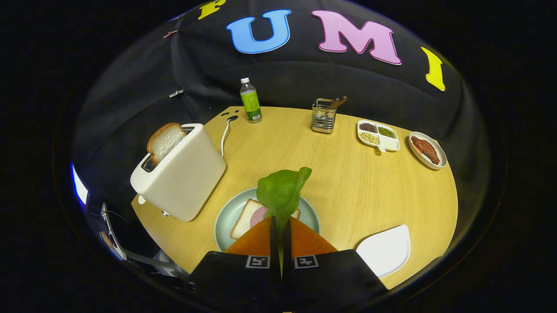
[request] Pick the farther one: the pale green plate at pixel column 226, row 217 or the metal utensil holder at pixel column 324, row 115. Answer in a sentence.
[reply] It's the metal utensil holder.
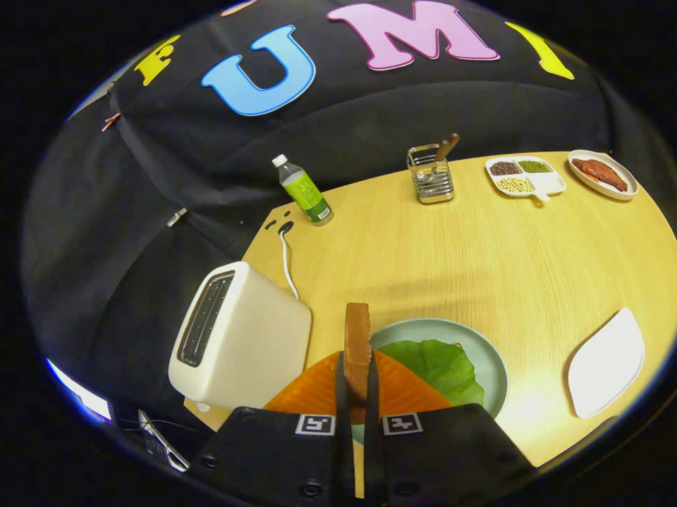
[request] Pick the farther one: the utensil holder at pixel column 431, row 172 or the white toaster at pixel column 240, row 338. Answer in a sentence.
[reply] It's the utensil holder.
